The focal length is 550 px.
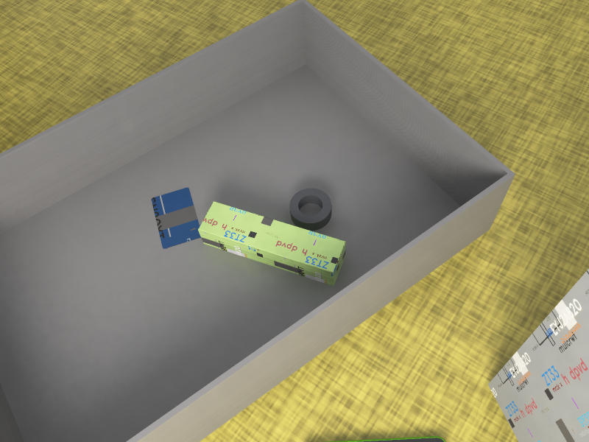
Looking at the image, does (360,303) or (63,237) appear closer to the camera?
(360,303)

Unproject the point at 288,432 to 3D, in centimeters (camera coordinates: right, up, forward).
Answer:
(-0.7, -22.9, 59.6)

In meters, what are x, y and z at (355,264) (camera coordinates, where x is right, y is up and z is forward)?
(0.077, -0.054, 0.693)

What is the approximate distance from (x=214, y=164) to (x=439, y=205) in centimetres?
31.9

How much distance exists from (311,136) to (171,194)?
0.22 metres

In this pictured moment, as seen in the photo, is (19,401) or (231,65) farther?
(231,65)

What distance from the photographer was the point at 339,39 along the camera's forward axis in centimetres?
75.7

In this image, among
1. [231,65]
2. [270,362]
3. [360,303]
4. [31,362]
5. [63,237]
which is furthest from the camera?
[231,65]

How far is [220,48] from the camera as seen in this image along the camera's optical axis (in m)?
0.76

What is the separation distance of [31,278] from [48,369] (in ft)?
0.42

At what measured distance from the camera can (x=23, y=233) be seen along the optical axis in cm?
75.0

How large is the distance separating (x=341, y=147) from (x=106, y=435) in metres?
0.48

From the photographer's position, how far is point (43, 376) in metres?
0.64

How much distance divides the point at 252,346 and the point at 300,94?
40.4cm

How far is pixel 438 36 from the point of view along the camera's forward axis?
2.969 ft

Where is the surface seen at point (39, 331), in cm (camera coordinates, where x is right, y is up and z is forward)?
(-31.2, -13.5, 67.2)

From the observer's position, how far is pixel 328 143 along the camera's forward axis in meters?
0.80

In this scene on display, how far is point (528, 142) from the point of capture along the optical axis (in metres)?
0.78

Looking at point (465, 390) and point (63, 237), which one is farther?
point (63, 237)

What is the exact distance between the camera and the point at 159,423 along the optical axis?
1.615ft

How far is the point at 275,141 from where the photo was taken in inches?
31.75

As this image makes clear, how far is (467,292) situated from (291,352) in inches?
9.41

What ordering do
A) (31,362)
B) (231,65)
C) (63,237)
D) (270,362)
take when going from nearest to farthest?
(270,362)
(31,362)
(63,237)
(231,65)
